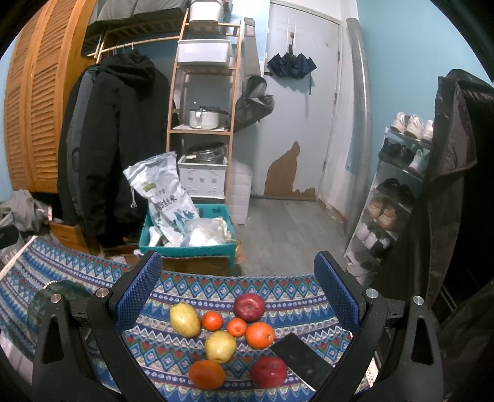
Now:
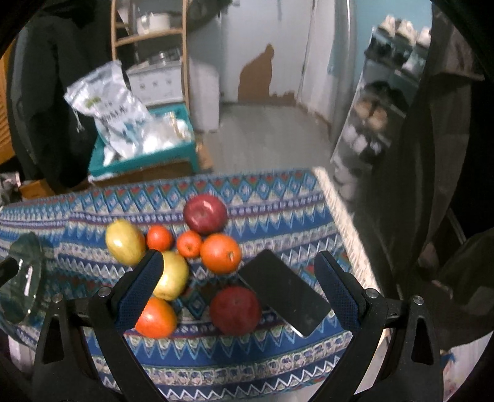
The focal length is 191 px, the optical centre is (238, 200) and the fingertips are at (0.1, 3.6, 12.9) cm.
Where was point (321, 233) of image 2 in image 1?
[332, 322]
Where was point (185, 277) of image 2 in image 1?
[234, 349]
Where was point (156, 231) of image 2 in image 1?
[212, 315]
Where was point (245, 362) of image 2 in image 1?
out of view
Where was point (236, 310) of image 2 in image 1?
[272, 370]
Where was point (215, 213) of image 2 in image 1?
[259, 308]
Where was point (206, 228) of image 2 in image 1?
[251, 317]
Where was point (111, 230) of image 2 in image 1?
[177, 310]
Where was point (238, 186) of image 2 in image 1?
[272, 287]
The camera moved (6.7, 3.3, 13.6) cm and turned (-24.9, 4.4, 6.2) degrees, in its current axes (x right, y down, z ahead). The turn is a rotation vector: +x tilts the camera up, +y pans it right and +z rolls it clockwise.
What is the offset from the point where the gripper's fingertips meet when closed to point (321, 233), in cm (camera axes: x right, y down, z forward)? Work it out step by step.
Same point in image 1: (332, 322)
Lens distortion: too large to triangulate
Estimated depth: about 32.9 cm
Right of the camera: about 15.5 cm
Down from the camera: about 6.3 cm
From the fingertips = (right, down, depth) - fingertips = (15.5, 6.3, 32.9) - (0.1, 3.6, 12.9) = (15.4, 2.7, 20.0) cm
Is that point where the fingertips would close? no
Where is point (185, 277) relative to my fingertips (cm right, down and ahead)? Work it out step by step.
Same point in image 1: (234, 349)
Lens distortion: too large to triangulate
Estimated depth: about 25.0 cm
Right of the camera: about -7.6 cm
Down from the camera: about 11.1 cm
From the fingertips = (right, down, depth) - fingertips = (-7.6, 11.1, 25.0) - (0.1, 3.6, 12.9) = (-7.7, 7.5, 12.1) cm
Is that point where the fingertips would close? no
